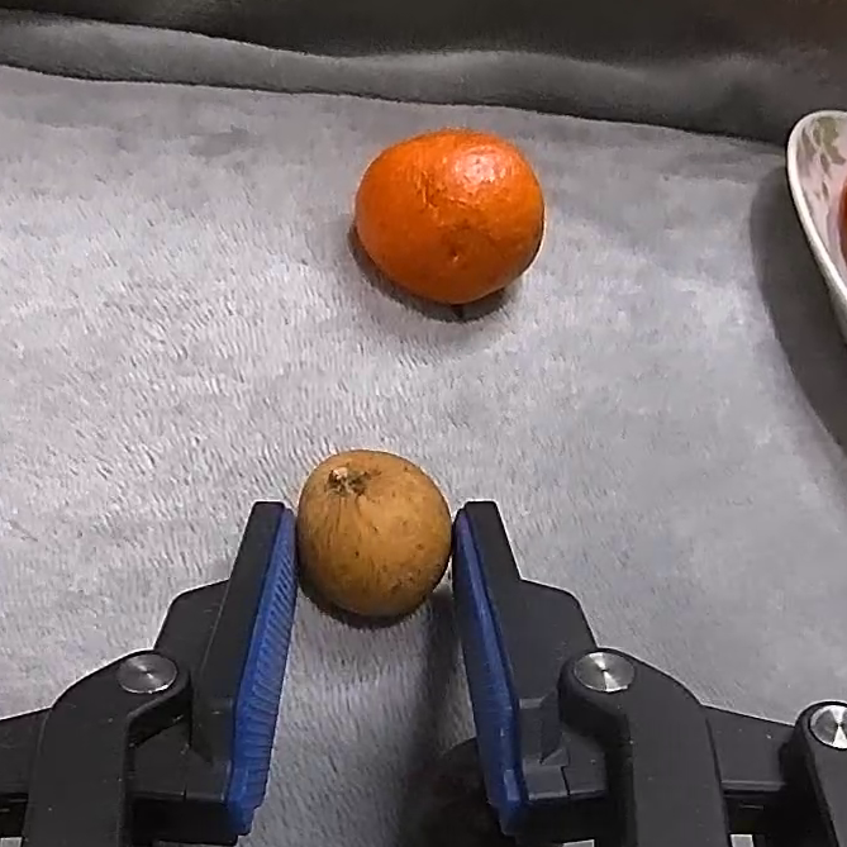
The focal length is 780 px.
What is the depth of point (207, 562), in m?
0.122
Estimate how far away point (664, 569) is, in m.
0.142
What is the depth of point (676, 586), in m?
0.140
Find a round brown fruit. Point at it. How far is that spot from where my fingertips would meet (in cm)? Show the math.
Where the fingertips would meet: at (373, 528), depth: about 13.1 cm
Round brown fruit: at (372, 514), depth: about 11.5 cm
Forward = object depth - fingertip depth = 11.5 - 13.1 = -1.6 cm
Right of the fingertips: about 0.0 cm
Down from the fingertips: about -0.6 cm
Straight-line distance = sqrt(forward^2 + right^2 + down^2) = sqrt((-1.6)^2 + 0.0^2 + (-0.6)^2) = 1.7 cm
